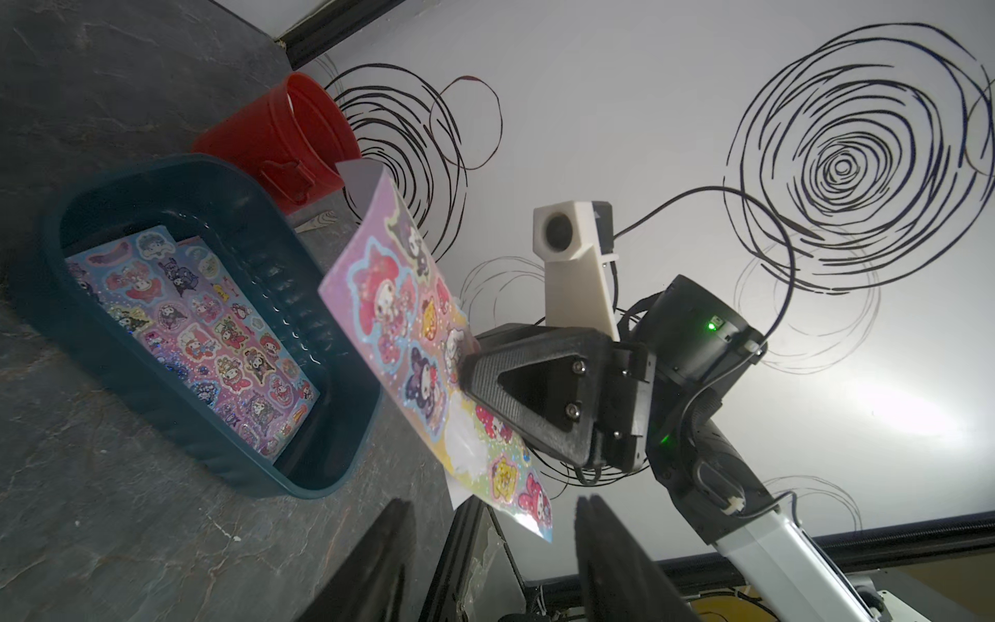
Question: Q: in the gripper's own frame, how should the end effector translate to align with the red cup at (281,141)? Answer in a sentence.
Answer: Move 18.0 centimeters to the left and 7.8 centimeters up.

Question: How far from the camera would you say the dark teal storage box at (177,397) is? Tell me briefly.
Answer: Looks like 19.9 centimeters.

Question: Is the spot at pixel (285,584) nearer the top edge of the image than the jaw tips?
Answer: No.

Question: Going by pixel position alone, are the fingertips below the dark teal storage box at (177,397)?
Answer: Yes.

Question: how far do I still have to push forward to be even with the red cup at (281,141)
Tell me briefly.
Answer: 26.4 centimeters along the approach axis.

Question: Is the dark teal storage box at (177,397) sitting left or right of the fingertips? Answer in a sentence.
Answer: That's left.

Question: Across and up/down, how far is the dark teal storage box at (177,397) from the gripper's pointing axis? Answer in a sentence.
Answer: The alignment correction needed for the dark teal storage box at (177,397) in the gripper's own frame is 18.2 centimeters to the left and 4.2 centimeters down.

